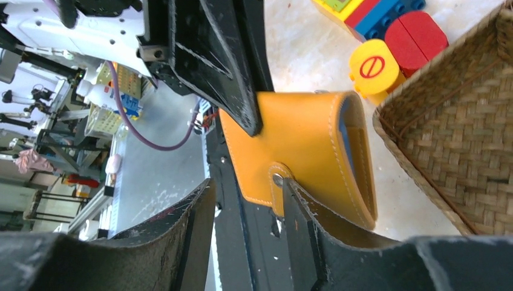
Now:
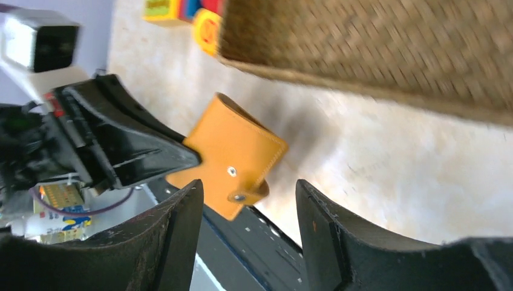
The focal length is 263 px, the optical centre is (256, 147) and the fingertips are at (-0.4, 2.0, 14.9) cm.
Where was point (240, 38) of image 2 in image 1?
[403, 106]
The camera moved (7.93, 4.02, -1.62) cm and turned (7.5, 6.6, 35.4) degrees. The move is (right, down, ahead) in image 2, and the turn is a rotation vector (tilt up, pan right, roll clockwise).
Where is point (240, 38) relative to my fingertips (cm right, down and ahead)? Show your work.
Same point in image 1: (403, 106)
Lens distortion: small
Without the rotation = (403, 106) rotated by (-7.5, -6.6, -35.4) degrees = (327, 77)
Shift in x = 327 - 240 = 87 px
Pixels from centre = 327 - 256 = 71 px
Depth = (focal length × move right - pixels from centre × move ahead) / shift = (263 × 7.93 - 71 × (-1.62)) / 87 = (2085.59 - (-115.02)) / 87 = 2200.61 / 87 = 25.3 cm
Right of the camera = (x - centre x) × depth / focal length = (240 - 256) × 25.3 / 263 = -1.5 cm
Down from the camera = (y - centre y) × depth / focal length = (38 - 147) × 25.3 / 263 = -10.5 cm
Offset = (right, down, depth) - fingertips = (-1.5, -10.5, 25.3) - (-0.4, 2.0, 14.9) = (-1.1, -12.5, 10.4) cm
Between the fingers? no
